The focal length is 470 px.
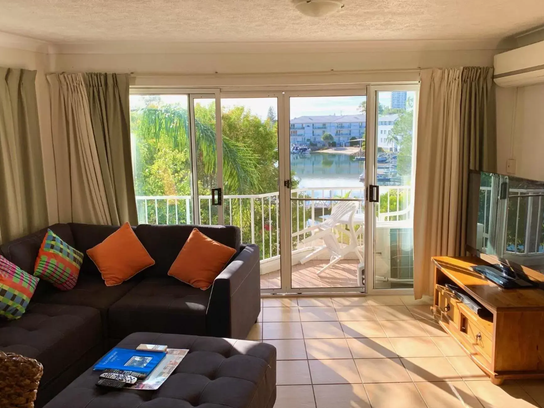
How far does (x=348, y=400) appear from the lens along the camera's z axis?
2.78 meters

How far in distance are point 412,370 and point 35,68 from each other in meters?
3.85

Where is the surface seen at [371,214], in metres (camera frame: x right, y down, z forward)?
(0.93, 0.10, 4.39)

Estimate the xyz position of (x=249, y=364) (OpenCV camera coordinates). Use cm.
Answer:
(-11, 81, 235)

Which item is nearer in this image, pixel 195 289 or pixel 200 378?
pixel 200 378

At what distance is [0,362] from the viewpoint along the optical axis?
1097 millimetres

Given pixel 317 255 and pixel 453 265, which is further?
pixel 317 255

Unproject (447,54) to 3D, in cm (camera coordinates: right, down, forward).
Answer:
(154, -132, 408)

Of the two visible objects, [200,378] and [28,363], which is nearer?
[28,363]

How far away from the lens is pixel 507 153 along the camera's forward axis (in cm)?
413

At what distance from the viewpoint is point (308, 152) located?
170 inches

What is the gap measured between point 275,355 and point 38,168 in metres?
2.67

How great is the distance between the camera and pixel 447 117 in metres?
4.01

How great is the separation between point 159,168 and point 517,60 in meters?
3.16

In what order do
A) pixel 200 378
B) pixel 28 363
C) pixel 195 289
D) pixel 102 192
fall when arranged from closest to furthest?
pixel 28 363, pixel 200 378, pixel 195 289, pixel 102 192

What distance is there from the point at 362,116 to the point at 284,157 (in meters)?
0.81

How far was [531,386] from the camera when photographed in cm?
292

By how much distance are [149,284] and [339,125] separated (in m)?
2.18

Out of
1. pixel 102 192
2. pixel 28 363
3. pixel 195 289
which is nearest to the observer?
pixel 28 363

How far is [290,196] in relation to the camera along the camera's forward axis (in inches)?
174

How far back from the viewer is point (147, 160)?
4.39 m

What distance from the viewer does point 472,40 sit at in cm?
398

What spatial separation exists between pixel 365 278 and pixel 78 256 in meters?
2.60
